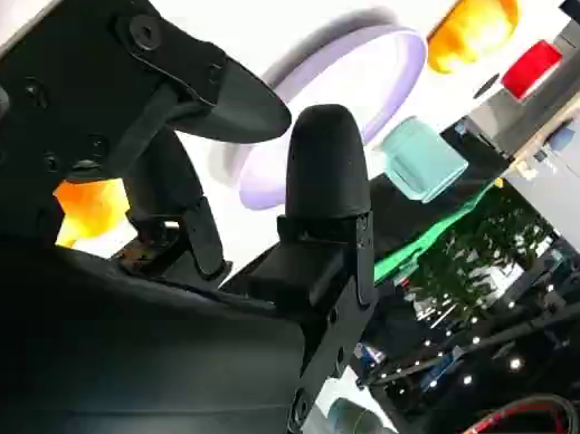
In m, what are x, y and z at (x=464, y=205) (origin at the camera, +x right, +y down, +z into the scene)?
(0.464, -0.030, 1.145)

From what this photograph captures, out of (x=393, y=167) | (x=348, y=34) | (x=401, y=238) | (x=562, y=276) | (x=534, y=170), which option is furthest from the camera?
(x=562, y=276)

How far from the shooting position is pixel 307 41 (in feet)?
0.89

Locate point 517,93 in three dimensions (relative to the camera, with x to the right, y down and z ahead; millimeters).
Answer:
(395, -216, 737)

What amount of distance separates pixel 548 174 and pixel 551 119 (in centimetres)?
77.1

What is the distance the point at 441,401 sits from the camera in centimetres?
523.2

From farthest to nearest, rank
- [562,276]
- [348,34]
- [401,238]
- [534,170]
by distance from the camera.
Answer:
[562,276]
[534,170]
[401,238]
[348,34]

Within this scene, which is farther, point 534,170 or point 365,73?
point 534,170

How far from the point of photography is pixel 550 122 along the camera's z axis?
6.048 feet

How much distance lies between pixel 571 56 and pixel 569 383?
3939 mm

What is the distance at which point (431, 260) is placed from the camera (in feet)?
13.81

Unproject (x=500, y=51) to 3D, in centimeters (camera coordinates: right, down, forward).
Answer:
(29.5, -23.3, 59.8)

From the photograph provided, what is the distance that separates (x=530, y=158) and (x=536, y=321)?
9.441 feet

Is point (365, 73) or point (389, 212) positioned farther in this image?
point (389, 212)

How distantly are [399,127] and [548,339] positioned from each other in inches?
195.43

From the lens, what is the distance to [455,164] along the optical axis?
0.55 meters

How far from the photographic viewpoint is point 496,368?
4840mm

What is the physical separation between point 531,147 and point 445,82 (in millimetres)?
1728

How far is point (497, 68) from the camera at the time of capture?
2.190 feet

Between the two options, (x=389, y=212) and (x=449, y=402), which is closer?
(x=389, y=212)

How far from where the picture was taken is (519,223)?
12.721 feet

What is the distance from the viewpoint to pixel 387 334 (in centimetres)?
324.9

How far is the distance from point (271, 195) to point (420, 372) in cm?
559.4
